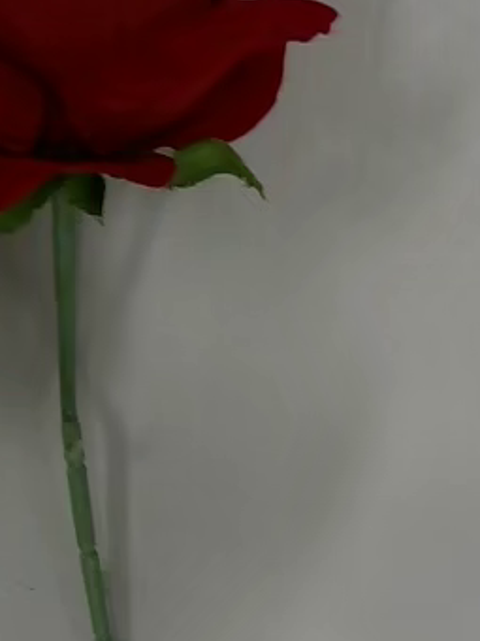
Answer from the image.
Q: In terms of distance to the camera, which is greater: pixel (38, 638) or pixel (377, 411)?
A: pixel (38, 638)
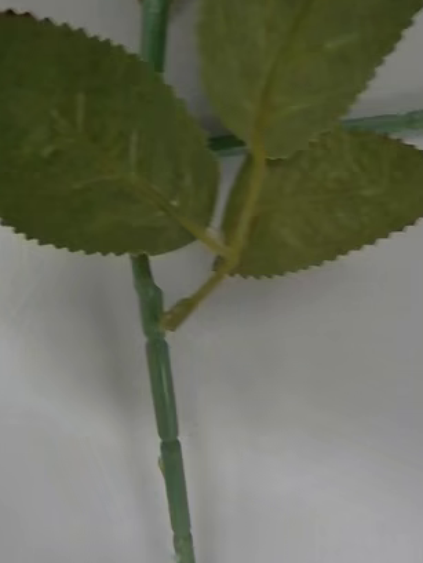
Q: In terms of distance to the camera, which is greater: pixel (389, 125) or pixel (214, 522)?
A: pixel (214, 522)
